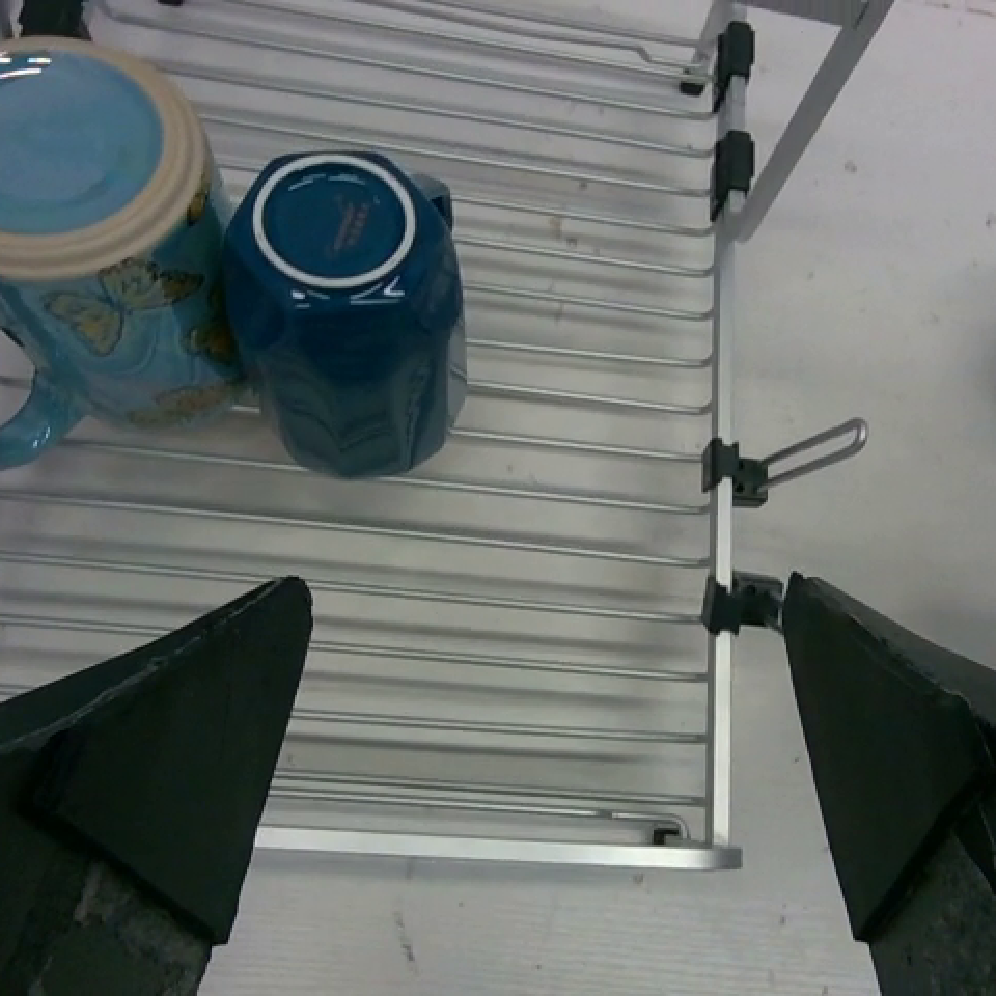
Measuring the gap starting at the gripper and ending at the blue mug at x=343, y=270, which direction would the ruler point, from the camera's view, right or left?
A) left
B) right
A
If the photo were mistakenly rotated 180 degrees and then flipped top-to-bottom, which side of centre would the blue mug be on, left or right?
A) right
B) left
A
